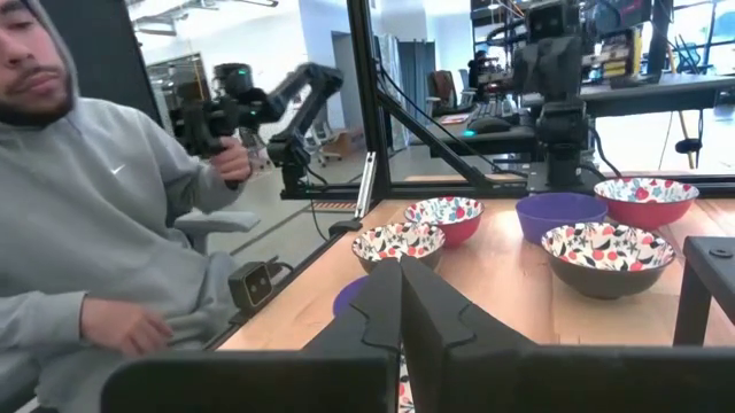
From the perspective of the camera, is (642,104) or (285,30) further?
(285,30)

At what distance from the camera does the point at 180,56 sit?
169.12 inches

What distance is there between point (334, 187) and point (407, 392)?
0.659 meters

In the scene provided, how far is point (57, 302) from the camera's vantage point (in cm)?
45.5

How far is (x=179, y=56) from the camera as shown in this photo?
4294mm

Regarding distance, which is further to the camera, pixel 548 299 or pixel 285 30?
pixel 285 30

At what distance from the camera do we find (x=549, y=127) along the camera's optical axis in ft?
2.116

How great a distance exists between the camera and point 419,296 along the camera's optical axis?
0.261 feet

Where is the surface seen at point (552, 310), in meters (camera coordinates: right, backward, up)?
(0.197, -0.389, -0.106)

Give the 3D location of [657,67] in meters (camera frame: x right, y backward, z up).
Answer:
(0.906, -1.142, 0.441)

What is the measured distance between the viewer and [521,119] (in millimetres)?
1133

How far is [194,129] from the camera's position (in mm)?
536

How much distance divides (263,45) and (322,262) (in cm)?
468.1

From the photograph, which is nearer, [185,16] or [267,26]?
[185,16]

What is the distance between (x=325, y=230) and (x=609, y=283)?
1.922 ft

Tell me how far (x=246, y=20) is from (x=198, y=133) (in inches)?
183.30

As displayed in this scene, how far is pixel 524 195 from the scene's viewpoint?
27.91 inches

